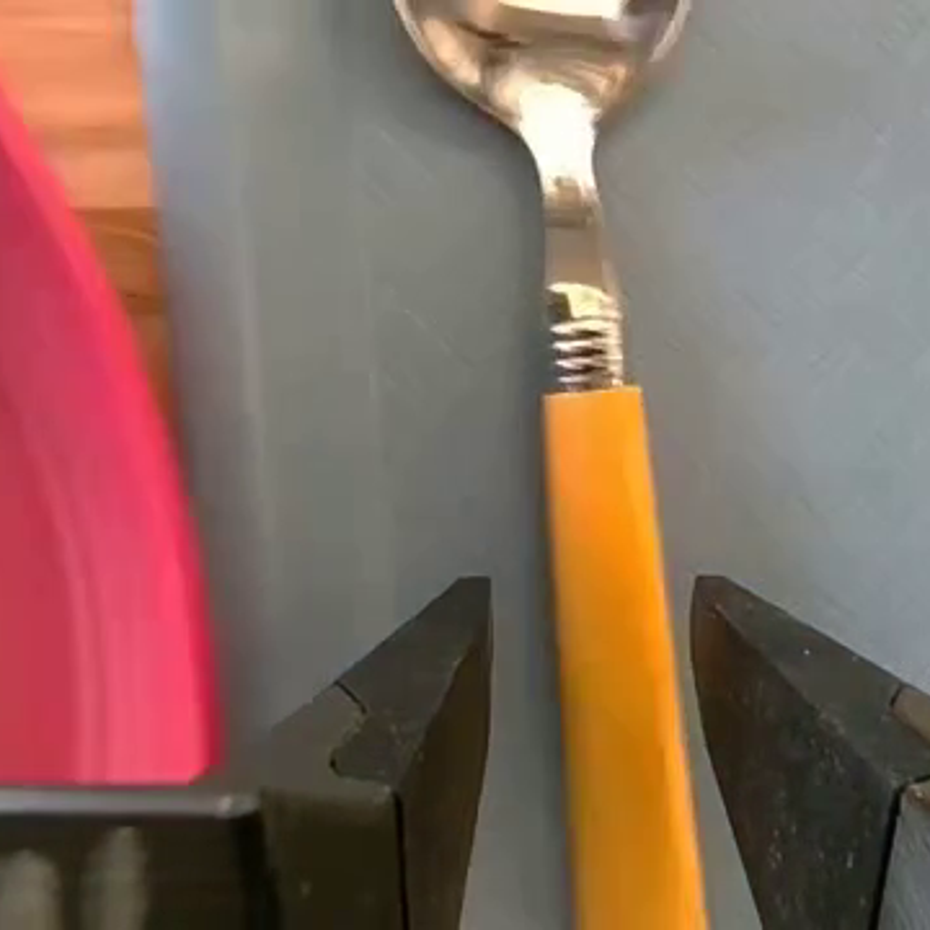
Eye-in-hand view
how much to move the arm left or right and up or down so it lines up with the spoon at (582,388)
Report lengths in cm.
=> 0.2 centimetres to the left; 2.8 centimetres up
